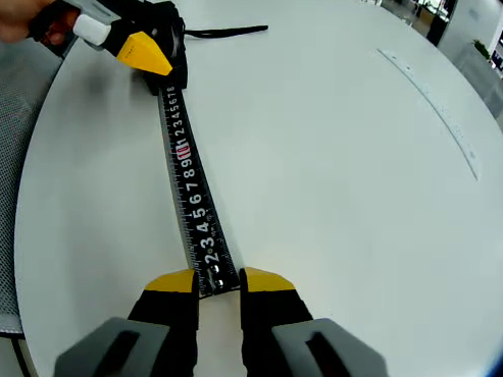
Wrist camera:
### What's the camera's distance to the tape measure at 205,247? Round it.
12 cm

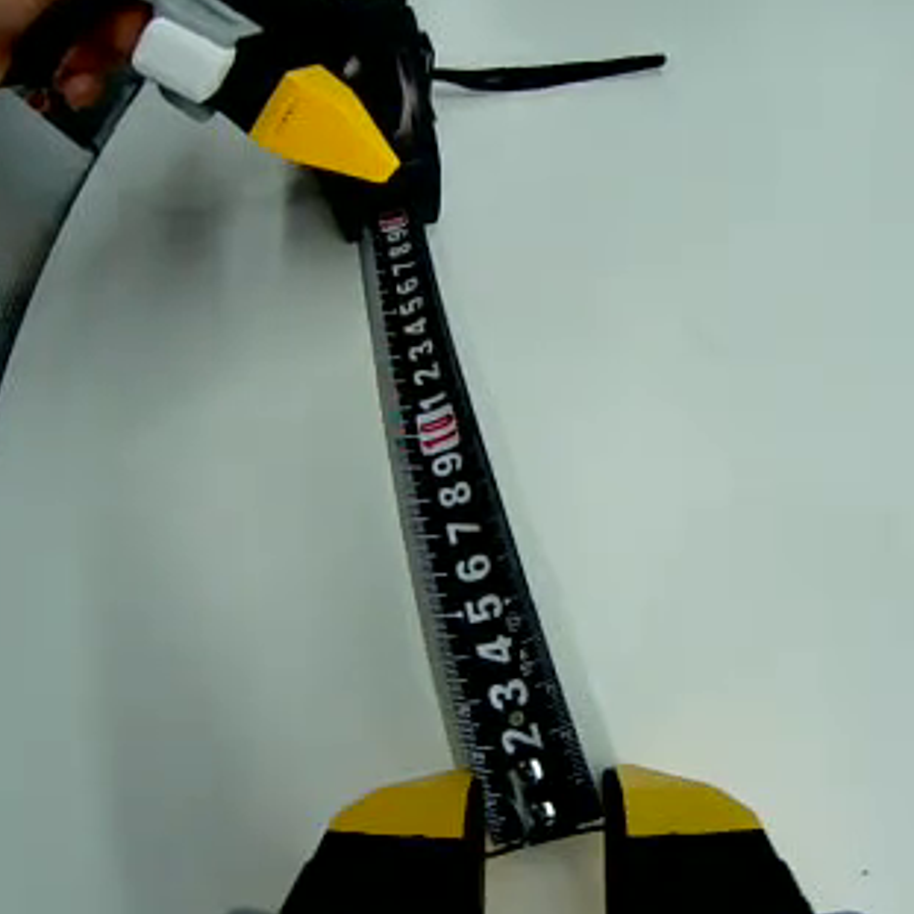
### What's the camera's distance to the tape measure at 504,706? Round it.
12 cm

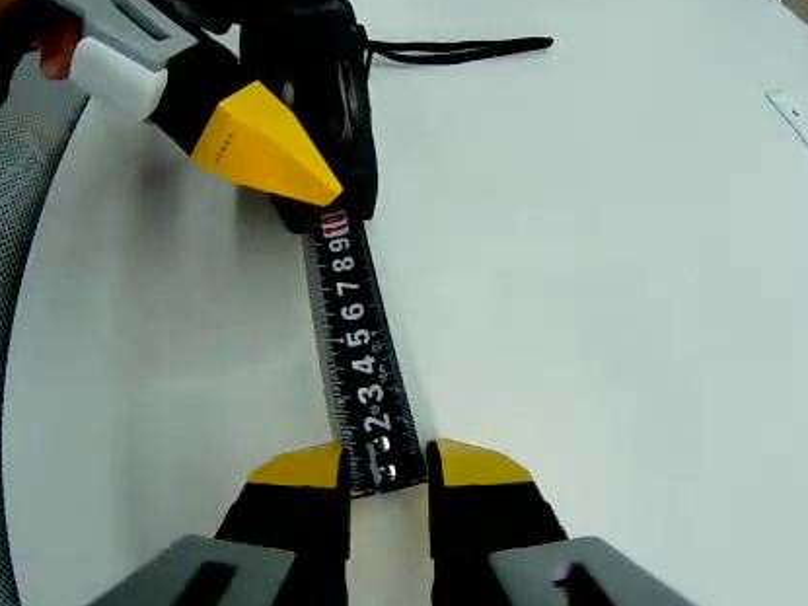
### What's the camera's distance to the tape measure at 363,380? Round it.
12 cm

